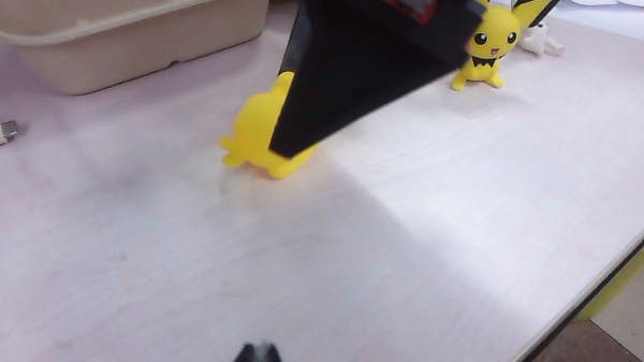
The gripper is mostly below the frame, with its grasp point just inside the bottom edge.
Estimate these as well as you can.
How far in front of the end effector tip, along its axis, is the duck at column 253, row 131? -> About 14.3 centimeters.
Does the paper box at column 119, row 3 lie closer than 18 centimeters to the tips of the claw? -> No.
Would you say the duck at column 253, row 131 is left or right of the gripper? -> Left.
